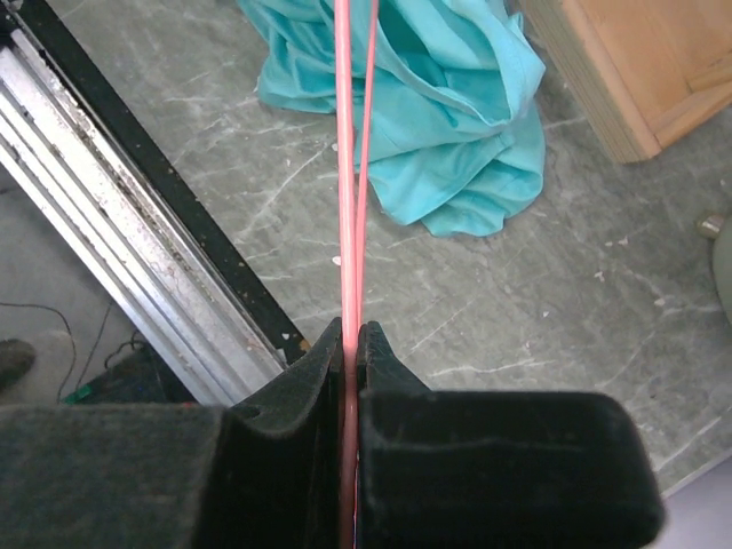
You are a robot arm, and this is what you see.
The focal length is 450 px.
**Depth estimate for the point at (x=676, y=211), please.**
45.0 cm

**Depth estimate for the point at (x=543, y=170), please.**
43.6 cm

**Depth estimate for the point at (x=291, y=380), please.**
9.4 cm

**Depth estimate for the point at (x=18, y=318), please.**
101.1 cm

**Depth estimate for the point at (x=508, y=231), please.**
44.3 cm

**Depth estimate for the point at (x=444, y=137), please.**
36.4 cm

